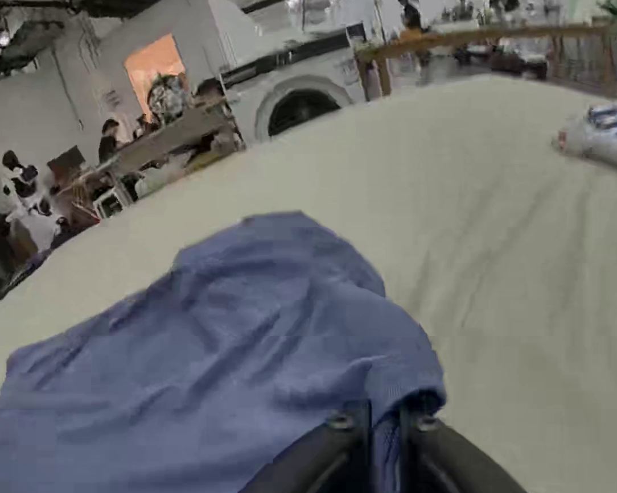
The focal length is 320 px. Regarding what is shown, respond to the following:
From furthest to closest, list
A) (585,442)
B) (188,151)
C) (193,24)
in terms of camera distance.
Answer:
(193,24)
(188,151)
(585,442)

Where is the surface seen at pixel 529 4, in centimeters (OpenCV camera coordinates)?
(240.9, -303.3, 253.0)

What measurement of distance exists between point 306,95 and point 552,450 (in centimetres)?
149.7

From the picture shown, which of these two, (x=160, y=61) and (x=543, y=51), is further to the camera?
(x=160, y=61)

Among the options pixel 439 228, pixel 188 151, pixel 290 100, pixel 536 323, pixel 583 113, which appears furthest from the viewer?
pixel 188 151

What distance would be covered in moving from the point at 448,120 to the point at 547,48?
4.47 meters

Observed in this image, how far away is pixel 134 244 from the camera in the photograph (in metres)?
0.63

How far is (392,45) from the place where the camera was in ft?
4.09

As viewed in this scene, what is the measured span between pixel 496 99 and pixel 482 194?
48.4cm

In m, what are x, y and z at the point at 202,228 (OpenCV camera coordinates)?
(-0.180, -0.030, 0.535)

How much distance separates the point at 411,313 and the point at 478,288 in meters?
0.06

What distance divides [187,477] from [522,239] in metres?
0.29

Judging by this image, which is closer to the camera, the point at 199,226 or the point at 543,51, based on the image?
the point at 199,226

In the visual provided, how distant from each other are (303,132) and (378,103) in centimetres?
24.9

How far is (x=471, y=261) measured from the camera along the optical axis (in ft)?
0.79

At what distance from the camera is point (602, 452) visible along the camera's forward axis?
9.1 cm

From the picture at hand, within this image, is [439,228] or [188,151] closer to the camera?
[439,228]

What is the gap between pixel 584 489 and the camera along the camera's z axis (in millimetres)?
84

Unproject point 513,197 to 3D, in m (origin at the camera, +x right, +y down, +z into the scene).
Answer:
(0.211, -0.055, 0.288)

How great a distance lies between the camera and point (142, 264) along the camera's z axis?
0.52 meters

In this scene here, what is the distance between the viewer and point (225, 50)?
5.38m

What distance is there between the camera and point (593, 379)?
0.12 m

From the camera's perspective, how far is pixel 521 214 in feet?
0.86
